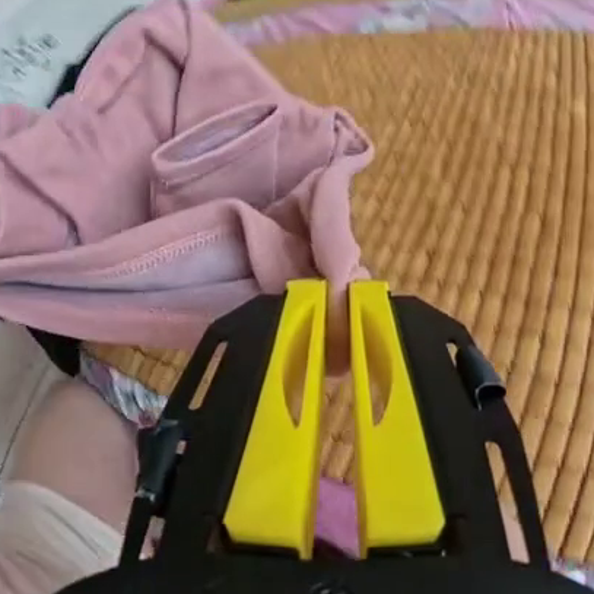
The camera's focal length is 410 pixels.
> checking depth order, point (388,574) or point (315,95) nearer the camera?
Point (388,574).
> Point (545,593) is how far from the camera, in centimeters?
Roughly 4 centimeters.
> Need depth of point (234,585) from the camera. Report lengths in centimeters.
Roughly 5 centimeters.
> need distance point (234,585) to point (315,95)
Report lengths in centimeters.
Roughly 72 centimeters.
